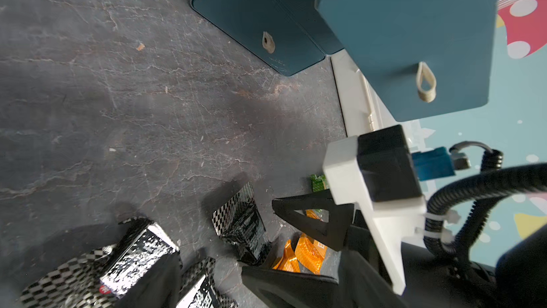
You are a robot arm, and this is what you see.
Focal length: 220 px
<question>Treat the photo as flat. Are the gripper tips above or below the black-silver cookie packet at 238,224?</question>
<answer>below</answer>
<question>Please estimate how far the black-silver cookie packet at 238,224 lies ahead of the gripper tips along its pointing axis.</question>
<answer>approx. 9.5 centimetres</answer>
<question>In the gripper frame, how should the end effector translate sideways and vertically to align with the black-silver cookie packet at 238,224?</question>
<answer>left 1.7 centimetres / down 7.4 centimetres</answer>
